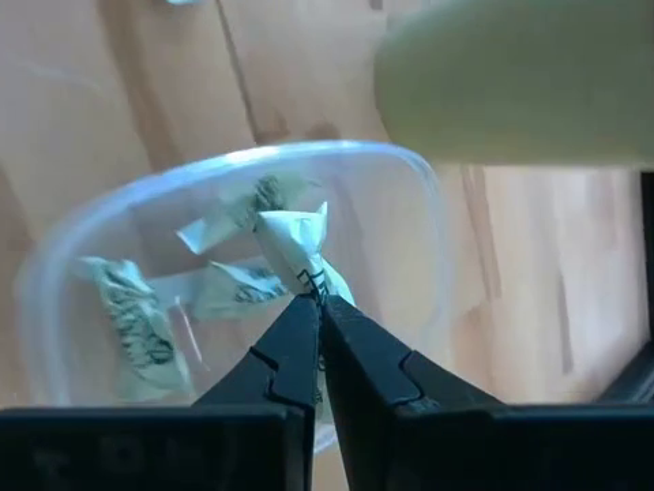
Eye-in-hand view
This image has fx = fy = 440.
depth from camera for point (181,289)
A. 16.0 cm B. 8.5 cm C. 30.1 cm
A
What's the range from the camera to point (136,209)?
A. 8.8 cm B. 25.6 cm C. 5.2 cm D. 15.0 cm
D
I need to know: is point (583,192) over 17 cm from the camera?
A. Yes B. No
A
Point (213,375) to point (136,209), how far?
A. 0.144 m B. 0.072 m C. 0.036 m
B
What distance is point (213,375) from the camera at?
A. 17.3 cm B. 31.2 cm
A
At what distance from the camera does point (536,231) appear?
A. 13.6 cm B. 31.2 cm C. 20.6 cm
B
